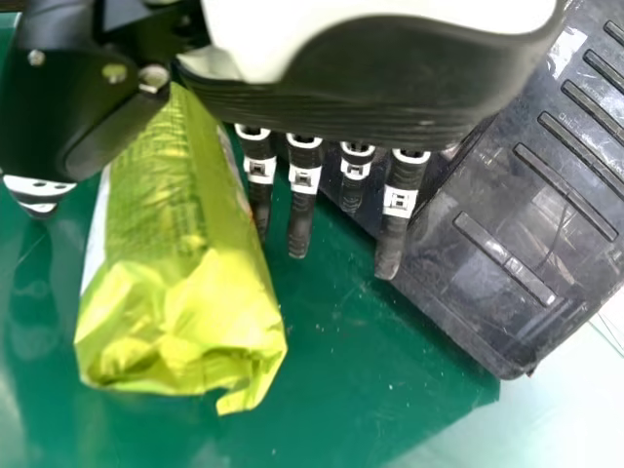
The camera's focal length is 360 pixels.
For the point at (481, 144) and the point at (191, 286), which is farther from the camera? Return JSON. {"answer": "point at (481, 144)"}
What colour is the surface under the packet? The surface under the packet is green.
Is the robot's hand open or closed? The hand looks open, with its fingers extended rather than curled shut.
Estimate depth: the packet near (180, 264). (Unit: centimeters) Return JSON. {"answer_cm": 8.5}
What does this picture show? A black and white robot hand with several fingers is over a crinkled yellow-green packet on a green surface, next to a black plastic object with raised ribs.
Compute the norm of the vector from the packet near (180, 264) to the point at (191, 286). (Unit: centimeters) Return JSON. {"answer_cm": 0.6}
